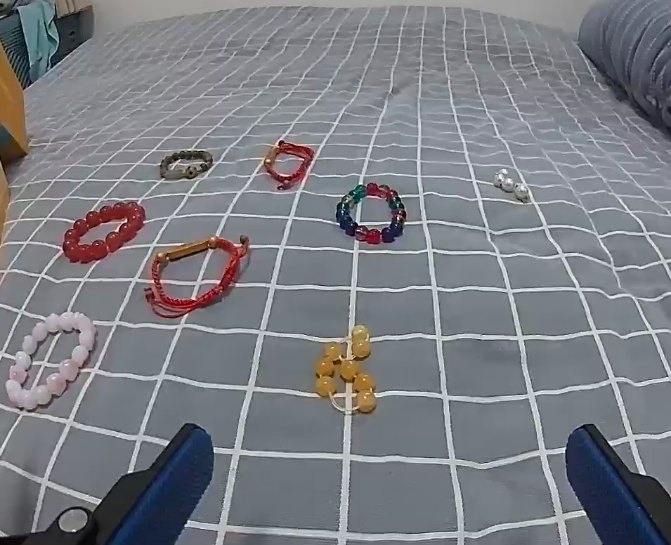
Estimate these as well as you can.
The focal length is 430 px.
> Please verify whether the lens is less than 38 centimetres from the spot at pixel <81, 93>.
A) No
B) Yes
A)
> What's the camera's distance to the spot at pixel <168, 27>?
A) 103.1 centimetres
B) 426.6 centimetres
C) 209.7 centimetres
A)
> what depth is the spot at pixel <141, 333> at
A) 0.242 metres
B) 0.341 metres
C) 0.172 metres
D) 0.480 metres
A)
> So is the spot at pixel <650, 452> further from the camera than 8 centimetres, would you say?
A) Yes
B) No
A)
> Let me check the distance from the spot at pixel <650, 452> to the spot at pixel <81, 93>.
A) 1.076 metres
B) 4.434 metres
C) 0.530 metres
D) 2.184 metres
A)
